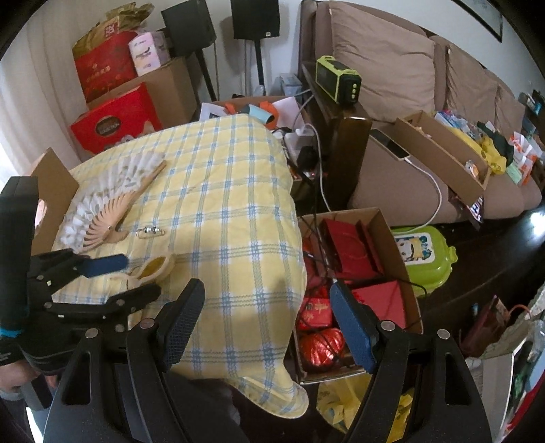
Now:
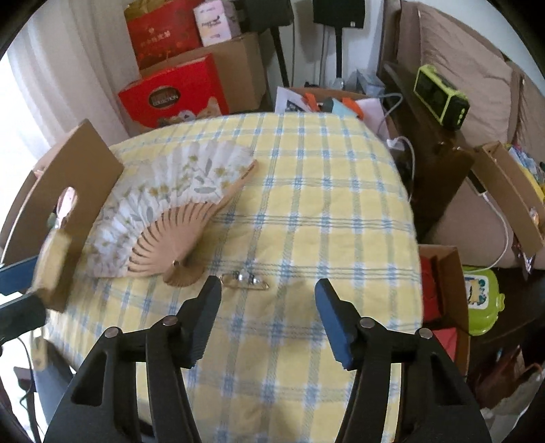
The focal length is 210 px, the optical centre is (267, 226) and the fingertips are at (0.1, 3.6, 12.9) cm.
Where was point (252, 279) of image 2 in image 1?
[155, 229]
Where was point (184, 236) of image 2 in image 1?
[117, 213]
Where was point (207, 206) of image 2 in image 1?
[131, 193]
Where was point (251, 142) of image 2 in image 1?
[164, 149]
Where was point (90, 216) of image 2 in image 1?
[57, 222]
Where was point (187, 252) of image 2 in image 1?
[118, 221]
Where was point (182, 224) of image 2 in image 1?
[116, 207]
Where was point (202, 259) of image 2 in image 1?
[128, 226]
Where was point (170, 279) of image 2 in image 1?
[106, 238]
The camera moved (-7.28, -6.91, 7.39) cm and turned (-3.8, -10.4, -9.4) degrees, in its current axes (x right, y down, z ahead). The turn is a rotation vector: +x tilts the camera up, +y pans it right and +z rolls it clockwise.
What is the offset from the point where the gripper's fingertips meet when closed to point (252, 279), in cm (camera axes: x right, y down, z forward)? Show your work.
Match in image 1: (155, 229)
Lens distortion: significant, but it mostly cancels in the depth
Without the rotation = (155, 229) rotated by (3.8, 10.4, 9.4) degrees = (202, 201)
Parallax in y = 201 - 279 = -78 px
Pixels from centre = 201 - 226 = -25 px
Depth = (focal length * move down - pixels from centre * move ahead) / parallax = (210 * (-6.91) - (-25) * 7.39) / (-78) = (-1451.1 - (-184.75)) / (-78) = -1266.35 / (-78) = 16.2 cm
Right of the camera = (x - centre x) * depth / focal length = (252 - 267) * 16.2 / 210 = -1.2 cm
Down from the camera = (y - centre y) * depth / focal length = (279 - 226) * 16.2 / 210 = 4.1 cm
From the fingertips = (right, down, depth) - fingertips = (-1.2, 4.1, 16.2) - (0.1, 3.6, 12.9) = (-1.3, 0.5, 3.3) cm
Between the fingers? no
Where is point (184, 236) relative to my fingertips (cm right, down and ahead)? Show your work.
Match in image 1: (117, 213)
Lens distortion: too large to triangulate
Depth: about 17.6 cm
Right of the camera: about -7.4 cm
Down from the camera: about 0.9 cm
From the fingertips = (right, down, depth) - fingertips = (-7.4, 0.9, 17.6) - (0.1, 3.6, 12.9) = (-7.5, -2.7, 4.7) cm
Between the fingers? no
